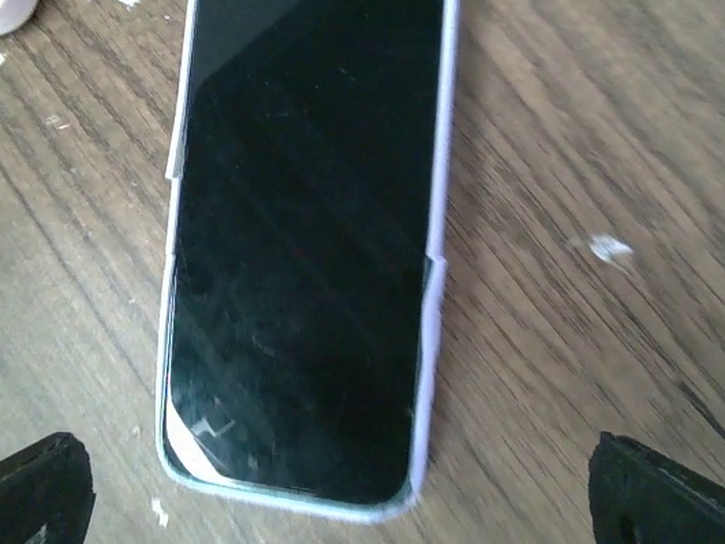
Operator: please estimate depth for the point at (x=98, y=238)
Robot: I'd estimate 16.5cm.
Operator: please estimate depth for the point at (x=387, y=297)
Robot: I'd estimate 13.8cm.
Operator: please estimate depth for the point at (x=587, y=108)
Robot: I'd estimate 14.2cm.
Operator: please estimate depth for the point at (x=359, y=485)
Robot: I'd estimate 13.9cm.
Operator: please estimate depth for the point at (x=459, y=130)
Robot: I'd estimate 14.7cm.
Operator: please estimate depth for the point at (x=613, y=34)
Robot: I'd estimate 14.1cm.
